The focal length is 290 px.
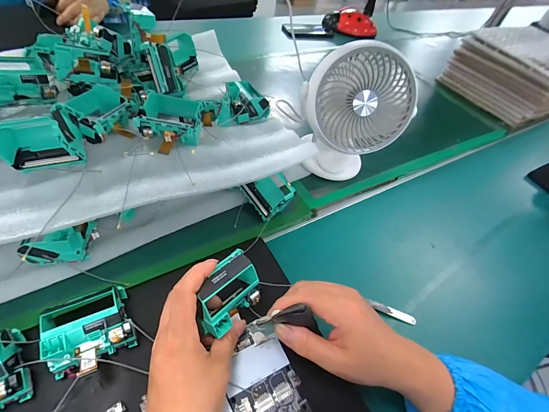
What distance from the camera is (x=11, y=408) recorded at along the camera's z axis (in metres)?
0.25

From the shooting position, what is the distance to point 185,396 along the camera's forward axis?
21.3cm

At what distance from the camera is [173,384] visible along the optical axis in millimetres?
215

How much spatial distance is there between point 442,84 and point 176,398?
94.8 cm

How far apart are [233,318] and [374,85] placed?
33.0 centimetres

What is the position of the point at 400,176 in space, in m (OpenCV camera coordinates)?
(0.231, -0.054, 0.536)

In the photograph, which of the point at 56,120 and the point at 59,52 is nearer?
the point at 56,120

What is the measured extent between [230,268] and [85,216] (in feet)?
0.48

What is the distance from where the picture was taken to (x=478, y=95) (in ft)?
2.48

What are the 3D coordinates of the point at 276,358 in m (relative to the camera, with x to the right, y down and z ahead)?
(0.002, 0.156, 0.300)

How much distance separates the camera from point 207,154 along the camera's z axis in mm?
361

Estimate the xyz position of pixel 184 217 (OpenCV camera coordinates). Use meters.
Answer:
(-0.120, 0.015, 0.391)

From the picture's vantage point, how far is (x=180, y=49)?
0.53 metres

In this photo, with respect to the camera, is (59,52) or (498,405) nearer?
(498,405)

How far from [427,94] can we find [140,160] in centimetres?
81.5

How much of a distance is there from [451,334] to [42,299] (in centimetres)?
71.4

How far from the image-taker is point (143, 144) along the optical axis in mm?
354

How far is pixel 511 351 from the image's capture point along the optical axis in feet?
1.76

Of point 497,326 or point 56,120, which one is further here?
point 497,326

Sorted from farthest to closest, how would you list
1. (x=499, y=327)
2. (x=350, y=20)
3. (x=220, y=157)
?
(x=350, y=20) → (x=499, y=327) → (x=220, y=157)

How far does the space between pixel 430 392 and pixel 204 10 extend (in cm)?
141.3

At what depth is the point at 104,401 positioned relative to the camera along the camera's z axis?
0.26m

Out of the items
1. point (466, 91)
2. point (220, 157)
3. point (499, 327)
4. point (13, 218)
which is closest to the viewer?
point (13, 218)
